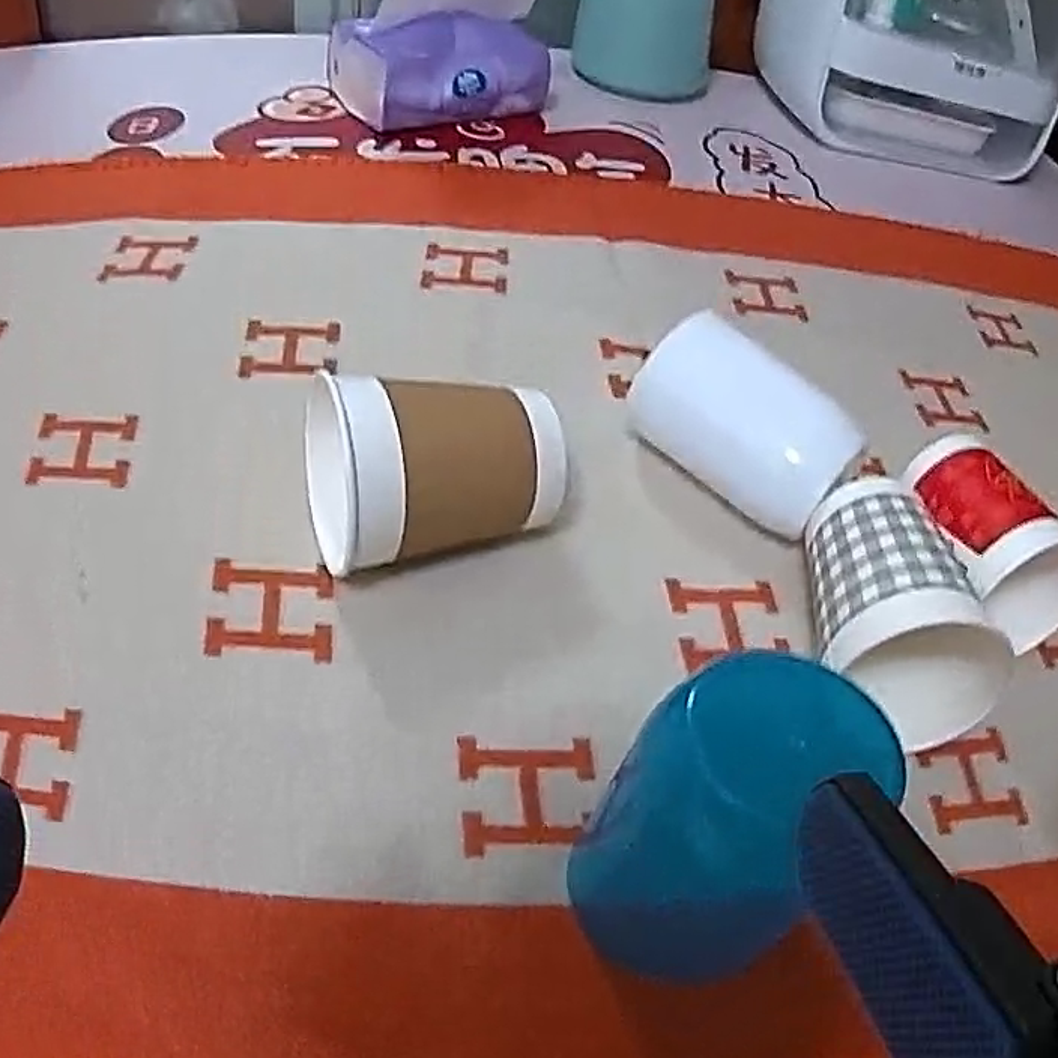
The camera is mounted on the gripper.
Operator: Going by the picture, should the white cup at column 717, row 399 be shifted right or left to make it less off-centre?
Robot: left
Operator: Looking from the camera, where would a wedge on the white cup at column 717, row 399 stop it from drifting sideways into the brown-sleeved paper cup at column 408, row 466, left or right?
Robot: left
